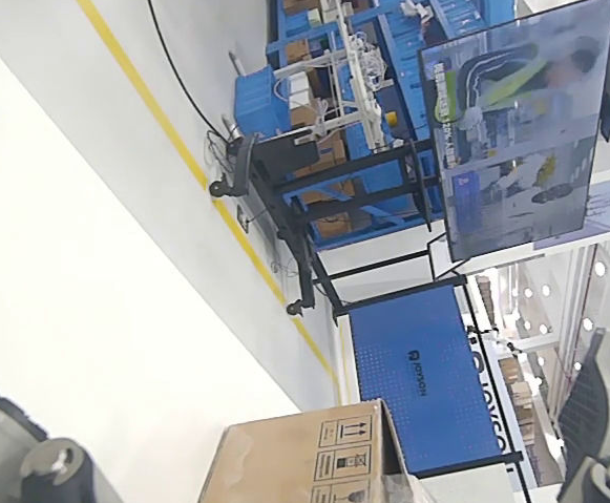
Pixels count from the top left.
Q: What distance is pixel [417, 42] from the camera at?
A: About 3.68 metres.
Q: Could you tell me how far apart pixel [275, 95] and pixel [197, 259] really are?
A: About 1.51 metres.
Q: Compute the depth of pixel [197, 259] in camera coordinates.
A: About 2.03 metres.
Q: How far from the camera would you say pixel [61, 475] is?
A: About 0.07 metres.
Q: Checking: how far is pixel [119, 81] from my camera right now?
A: About 1.80 metres.
Q: In this picture, how far from the camera is pixel [363, 330]?
A: About 4.16 metres.
Q: Can you tell if pixel [275, 95] is closer to the camera than pixel [399, 228]? Reply YES or NO.
A: YES.
Q: need distance pixel [417, 42] to pixel [363, 330]
A: About 2.21 metres.
